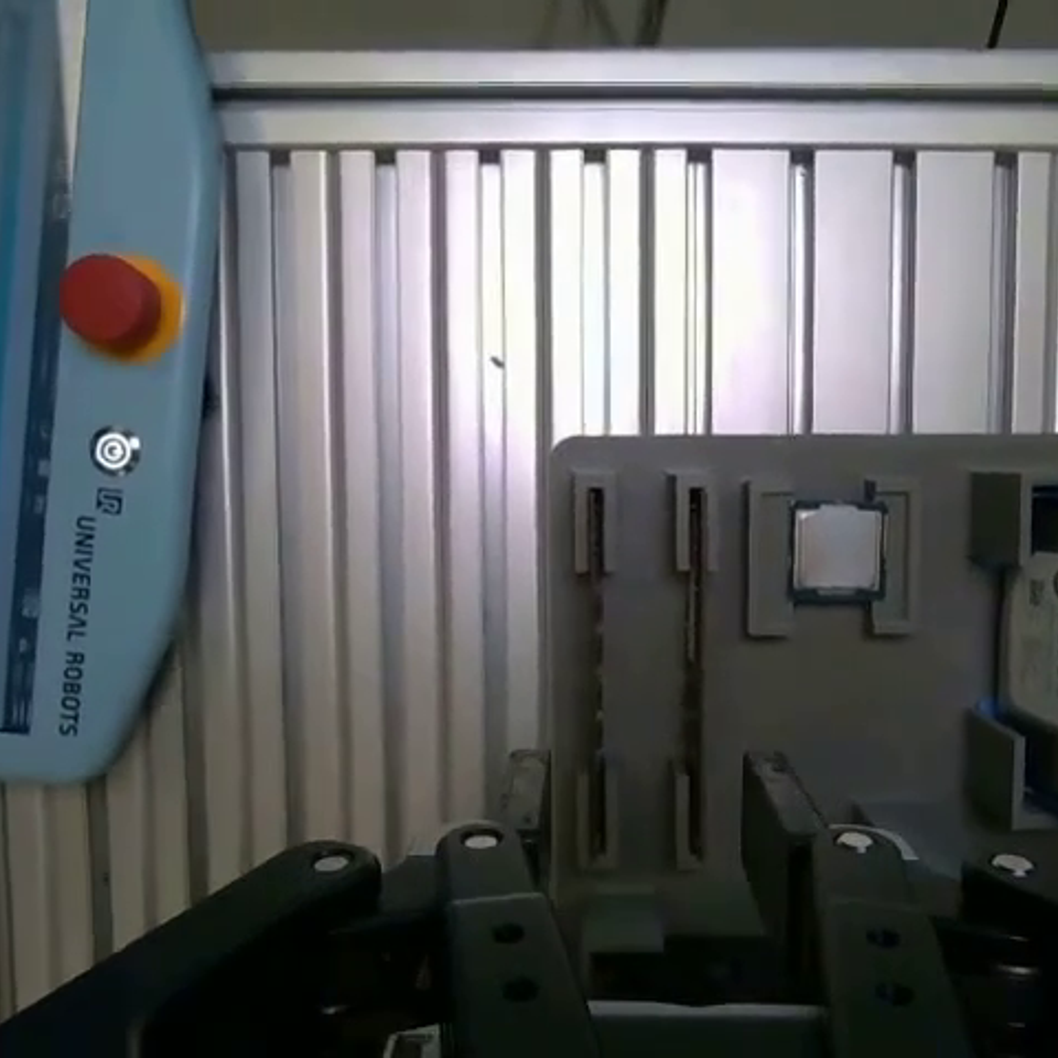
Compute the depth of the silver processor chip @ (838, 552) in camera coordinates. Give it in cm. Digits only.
32.2
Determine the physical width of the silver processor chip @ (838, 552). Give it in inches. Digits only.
1.3
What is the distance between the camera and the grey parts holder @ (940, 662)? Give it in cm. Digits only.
33.6
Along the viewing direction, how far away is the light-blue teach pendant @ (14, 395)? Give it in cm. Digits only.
30.3
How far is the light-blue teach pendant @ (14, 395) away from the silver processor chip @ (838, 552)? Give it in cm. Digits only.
30.0
